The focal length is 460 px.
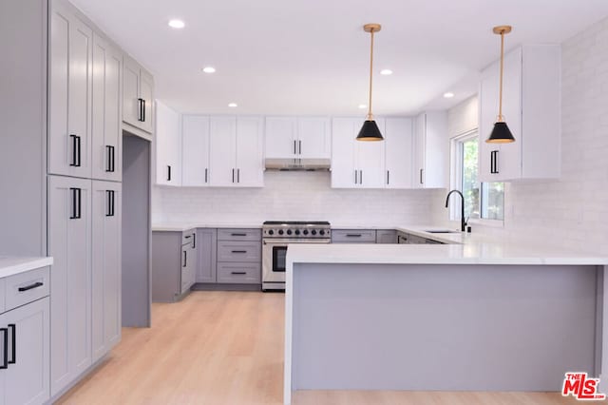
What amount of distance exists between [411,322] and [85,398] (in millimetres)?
2105

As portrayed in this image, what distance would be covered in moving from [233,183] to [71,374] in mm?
3862

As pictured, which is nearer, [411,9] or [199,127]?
[411,9]

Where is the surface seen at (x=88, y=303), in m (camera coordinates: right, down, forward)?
(-1.44, 0.68, 3.06)

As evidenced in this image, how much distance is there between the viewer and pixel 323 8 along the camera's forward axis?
2826 millimetres

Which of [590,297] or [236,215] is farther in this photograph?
[236,215]

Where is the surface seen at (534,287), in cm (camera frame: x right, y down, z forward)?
(150, 55, 298)

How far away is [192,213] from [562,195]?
4.88m

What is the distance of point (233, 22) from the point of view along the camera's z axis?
3076 mm

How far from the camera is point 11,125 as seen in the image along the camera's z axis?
2.55 meters

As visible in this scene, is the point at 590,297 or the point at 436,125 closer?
the point at 590,297

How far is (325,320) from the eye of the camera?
2984 mm

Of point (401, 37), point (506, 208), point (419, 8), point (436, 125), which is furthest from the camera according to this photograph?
point (436, 125)

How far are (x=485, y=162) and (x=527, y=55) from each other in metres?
0.93

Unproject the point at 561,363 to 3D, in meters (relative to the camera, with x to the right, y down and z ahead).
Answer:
(1.69, 1.05, 2.99)

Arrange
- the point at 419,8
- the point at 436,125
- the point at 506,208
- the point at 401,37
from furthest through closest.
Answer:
1. the point at 436,125
2. the point at 506,208
3. the point at 401,37
4. the point at 419,8

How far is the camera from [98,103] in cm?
314

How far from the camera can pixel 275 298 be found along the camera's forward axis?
5773 millimetres

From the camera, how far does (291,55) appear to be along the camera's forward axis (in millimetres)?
3732

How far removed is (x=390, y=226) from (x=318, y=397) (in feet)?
11.8

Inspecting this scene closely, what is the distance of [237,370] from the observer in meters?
3.31

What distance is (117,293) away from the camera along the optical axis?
3.57m

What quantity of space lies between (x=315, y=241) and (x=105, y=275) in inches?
127
